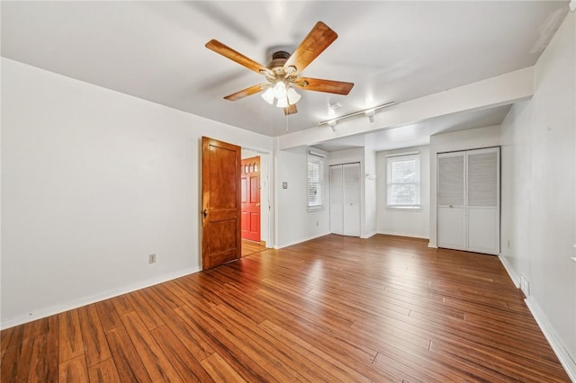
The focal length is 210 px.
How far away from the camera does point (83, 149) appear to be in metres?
2.40

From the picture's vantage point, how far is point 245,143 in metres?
4.18

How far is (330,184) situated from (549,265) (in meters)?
4.68

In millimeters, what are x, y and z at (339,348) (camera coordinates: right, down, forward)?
(410, 1246, 1653)

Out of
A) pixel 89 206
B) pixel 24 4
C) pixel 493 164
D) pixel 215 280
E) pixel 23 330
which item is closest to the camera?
pixel 24 4

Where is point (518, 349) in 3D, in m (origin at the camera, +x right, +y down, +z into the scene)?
(1.80, 1.23, 1.62)

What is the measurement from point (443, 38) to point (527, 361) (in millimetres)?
2558

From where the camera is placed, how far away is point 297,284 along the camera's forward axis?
9.24 feet

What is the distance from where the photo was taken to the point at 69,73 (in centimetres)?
223

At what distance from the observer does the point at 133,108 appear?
278 centimetres

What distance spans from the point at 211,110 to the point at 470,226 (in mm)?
5377

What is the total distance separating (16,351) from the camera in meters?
1.65

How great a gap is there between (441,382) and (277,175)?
3.87m

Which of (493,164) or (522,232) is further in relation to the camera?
(493,164)

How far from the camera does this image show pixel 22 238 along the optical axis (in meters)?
2.04

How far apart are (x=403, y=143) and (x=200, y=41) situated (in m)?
5.04

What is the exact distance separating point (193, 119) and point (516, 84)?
4.12 m

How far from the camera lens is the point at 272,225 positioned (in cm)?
470

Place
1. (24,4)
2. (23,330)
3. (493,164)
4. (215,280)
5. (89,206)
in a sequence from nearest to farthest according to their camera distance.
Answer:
(24,4), (23,330), (89,206), (215,280), (493,164)

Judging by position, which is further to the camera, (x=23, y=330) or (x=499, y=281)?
(x=499, y=281)

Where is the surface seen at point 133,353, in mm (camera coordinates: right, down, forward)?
(-1202, 1265, 1623)

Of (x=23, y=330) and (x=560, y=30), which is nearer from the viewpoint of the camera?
(x=560, y=30)

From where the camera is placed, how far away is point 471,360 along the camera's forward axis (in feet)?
4.98
